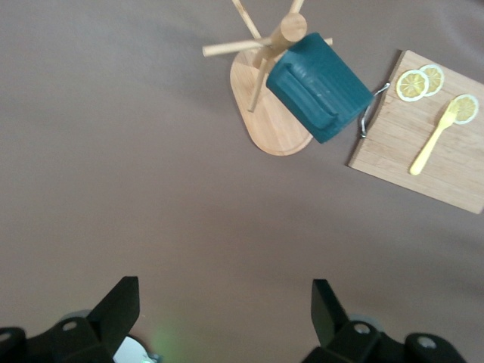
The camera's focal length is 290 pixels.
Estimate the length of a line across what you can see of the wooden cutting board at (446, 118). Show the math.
Physical size ≈ 23.6 cm
Edges: (414, 190), (466, 77)
Size in pixels = sqrt((466 - 414)^2 + (190 - 77)^2) = 124 px
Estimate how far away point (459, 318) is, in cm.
75.4
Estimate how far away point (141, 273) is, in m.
0.655
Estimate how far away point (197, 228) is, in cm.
63.3
